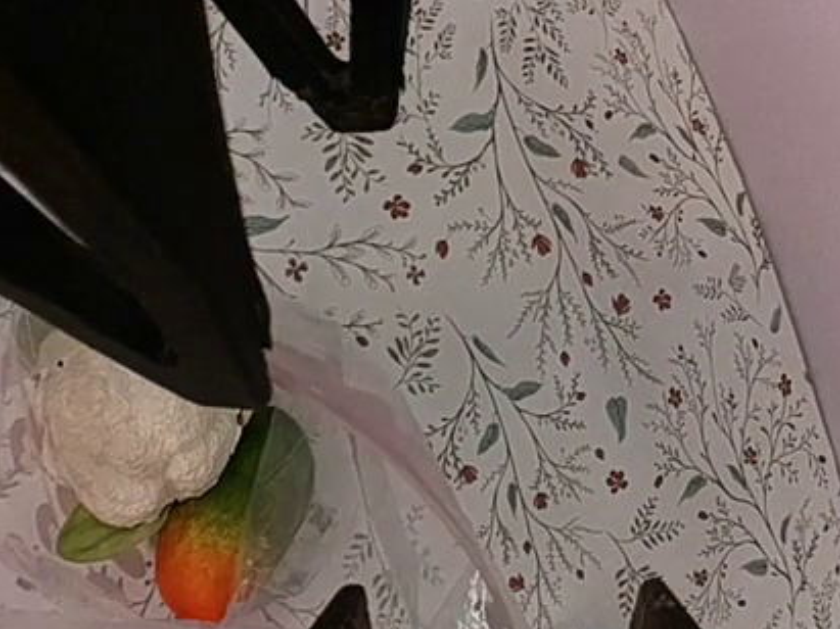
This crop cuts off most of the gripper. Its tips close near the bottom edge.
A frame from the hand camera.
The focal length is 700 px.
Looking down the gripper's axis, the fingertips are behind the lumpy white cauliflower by 0.145 meters.
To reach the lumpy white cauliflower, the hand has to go left.
